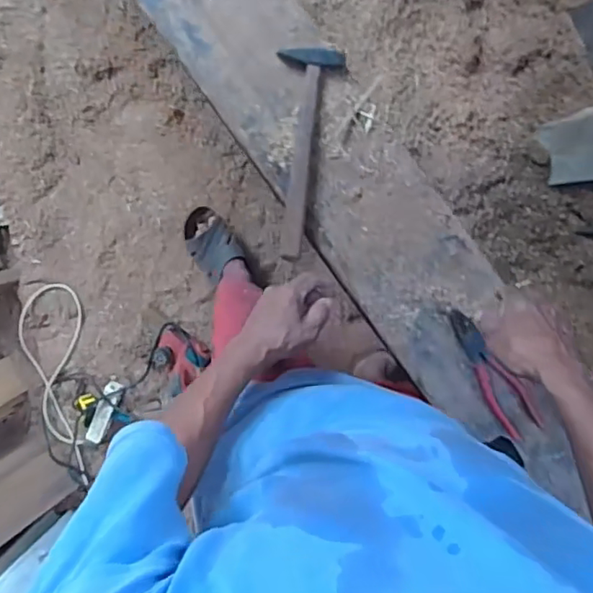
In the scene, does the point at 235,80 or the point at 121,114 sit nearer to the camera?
the point at 235,80

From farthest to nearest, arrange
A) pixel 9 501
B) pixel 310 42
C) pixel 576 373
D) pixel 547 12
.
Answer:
pixel 9 501 > pixel 547 12 > pixel 310 42 > pixel 576 373

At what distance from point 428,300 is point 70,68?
3.774 ft

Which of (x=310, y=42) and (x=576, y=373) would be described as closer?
(x=576, y=373)

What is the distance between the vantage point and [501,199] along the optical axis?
3.876 ft

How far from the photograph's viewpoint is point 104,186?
4.648ft

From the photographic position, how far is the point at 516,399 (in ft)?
2.581

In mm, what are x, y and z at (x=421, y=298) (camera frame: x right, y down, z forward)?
(166, 1, 772)

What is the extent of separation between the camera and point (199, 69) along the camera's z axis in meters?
0.734

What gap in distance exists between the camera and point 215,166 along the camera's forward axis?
53.26 inches

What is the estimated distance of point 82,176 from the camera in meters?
1.416

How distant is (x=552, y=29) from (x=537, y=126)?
0.570 ft

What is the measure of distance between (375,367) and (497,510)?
38.82 inches

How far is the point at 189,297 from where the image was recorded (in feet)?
4.585

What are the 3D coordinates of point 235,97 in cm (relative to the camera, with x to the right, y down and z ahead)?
(-8.5, -27.6, 74.7)

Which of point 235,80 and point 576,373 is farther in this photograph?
point 235,80

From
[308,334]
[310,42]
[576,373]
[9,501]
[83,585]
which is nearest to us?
[83,585]

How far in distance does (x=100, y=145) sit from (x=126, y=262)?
12.63 inches

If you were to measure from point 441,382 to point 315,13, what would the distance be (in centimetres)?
70.8

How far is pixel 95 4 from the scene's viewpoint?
133.8cm

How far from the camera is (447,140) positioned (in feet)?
3.683

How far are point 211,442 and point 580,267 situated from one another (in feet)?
3.146

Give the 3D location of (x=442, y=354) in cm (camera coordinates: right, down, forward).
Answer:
(19.5, 7.6, 77.9)
